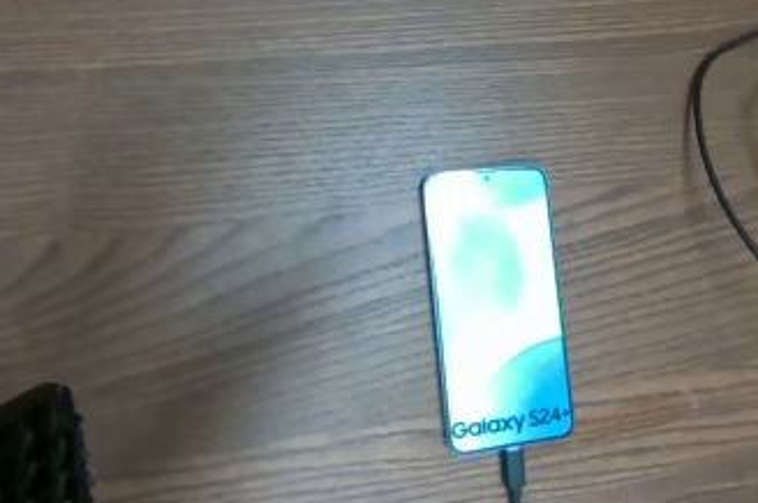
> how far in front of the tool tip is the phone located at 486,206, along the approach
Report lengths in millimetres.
309
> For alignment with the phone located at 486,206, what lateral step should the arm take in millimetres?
right: 24
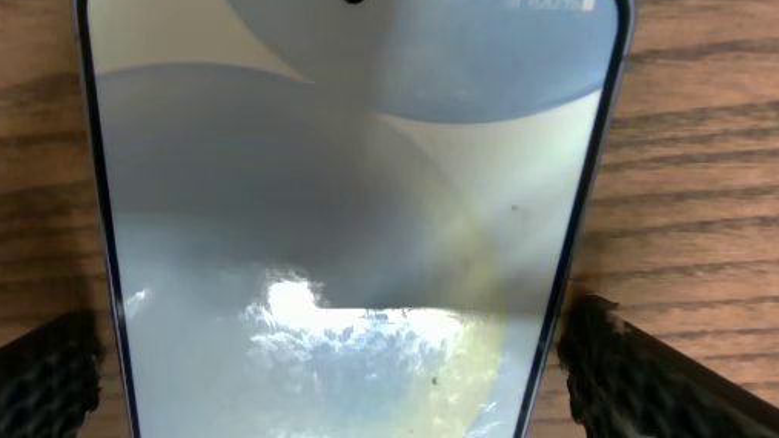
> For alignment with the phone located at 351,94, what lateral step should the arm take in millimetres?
right: 6
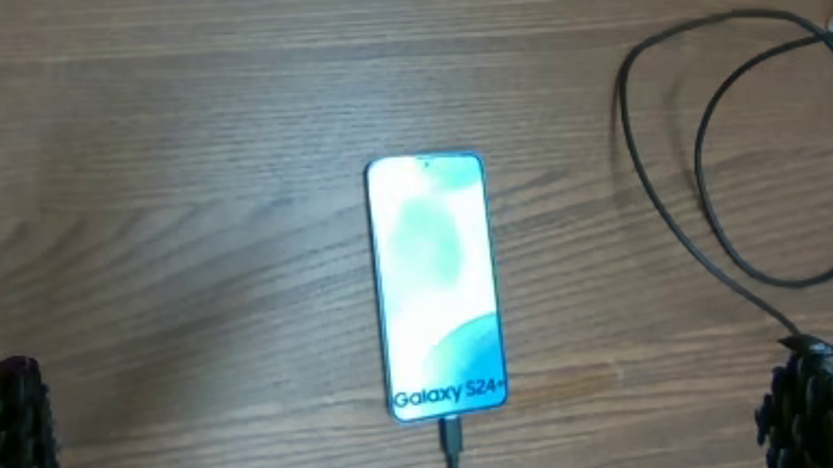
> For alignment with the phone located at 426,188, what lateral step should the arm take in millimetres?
right: 24
